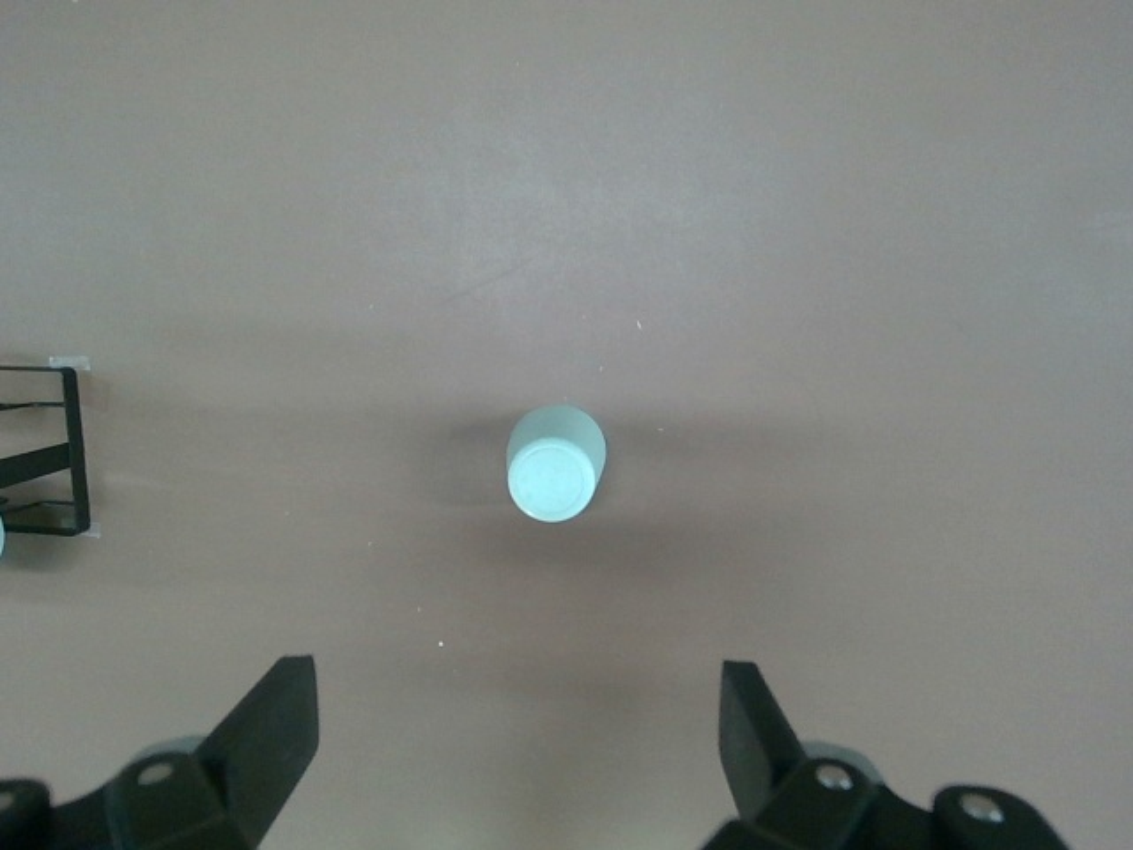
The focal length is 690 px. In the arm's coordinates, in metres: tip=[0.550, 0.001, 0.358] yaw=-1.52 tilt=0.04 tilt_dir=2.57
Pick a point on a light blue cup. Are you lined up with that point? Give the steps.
Light blue cup: at (556, 447)
Spot straight below the gripper: (560, 455)
Error right in the image ≈ -0.002 m
Error up in the image ≈ 0.006 m
Image right, in the arm's axes = (cos(yaw), sin(yaw)) = (cos(-1.52), sin(-1.52)) = (0.051, -0.999)
Image up, in the arm's axes = (-sin(yaw), cos(yaw)) = (0.999, 0.051)
Move = error right × image right + error up × image up = -0.002 × (0.051, -0.999) + 0.006 × (0.999, 0.051) = (0.006, 0.002) m
Goal = tip + move = (0.550, 0.001) + (0.006, 0.002) = (0.556, 0.003) m
Distance to move = √(0.006² + 0.002²) = 0.006 m
Lined up (within 0.02 m)? 0.006 < 0.02, so yes
